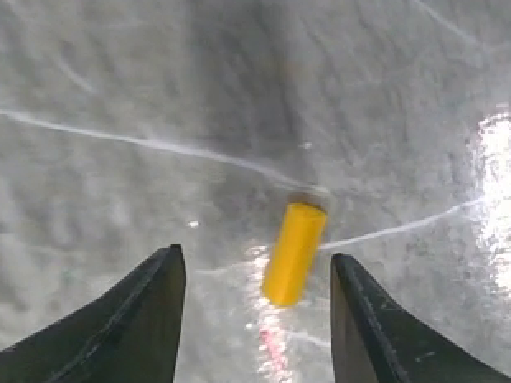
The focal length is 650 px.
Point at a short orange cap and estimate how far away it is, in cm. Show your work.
Location: (294, 253)
Edge pixels: (275, 306), (313, 197)
Size in the image = √((313 - 275)² + (306 - 197)²) = 115 px
Actual size ≈ 3.6 cm
Depth = focal length · actual size / size in the image = 650 · 3.6 / 115 = 20.3 cm
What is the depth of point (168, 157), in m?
0.20
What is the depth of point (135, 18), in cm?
18.9
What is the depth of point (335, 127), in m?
0.19
